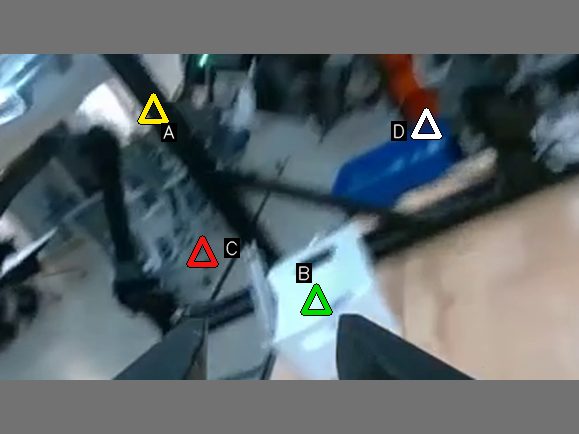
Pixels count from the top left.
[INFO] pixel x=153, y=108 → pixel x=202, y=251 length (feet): 11.4
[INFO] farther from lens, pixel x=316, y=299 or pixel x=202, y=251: pixel x=202, y=251
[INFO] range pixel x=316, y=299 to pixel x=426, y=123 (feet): 7.4
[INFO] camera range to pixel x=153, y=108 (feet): 2.4
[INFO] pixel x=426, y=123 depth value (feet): 9.1
